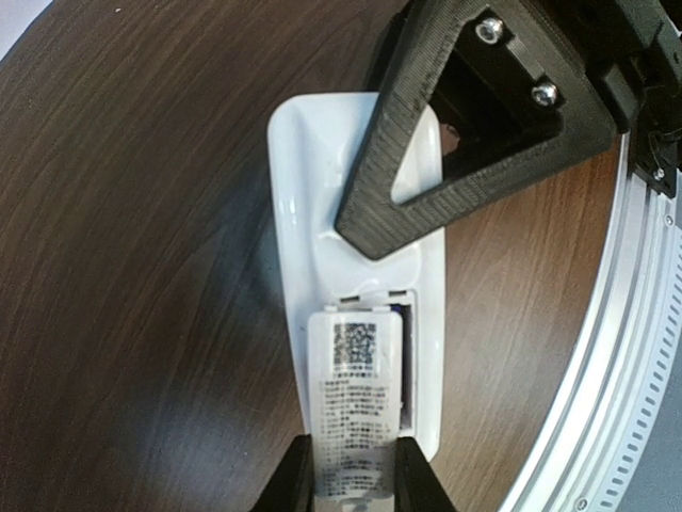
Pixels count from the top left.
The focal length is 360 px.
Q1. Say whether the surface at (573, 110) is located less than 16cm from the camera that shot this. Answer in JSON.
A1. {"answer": true}

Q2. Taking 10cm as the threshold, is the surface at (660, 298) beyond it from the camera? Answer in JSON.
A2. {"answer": true}

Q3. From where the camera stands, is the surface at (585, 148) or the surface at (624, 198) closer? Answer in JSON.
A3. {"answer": "surface at (585, 148)"}

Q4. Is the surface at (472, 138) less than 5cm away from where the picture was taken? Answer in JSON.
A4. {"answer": false}

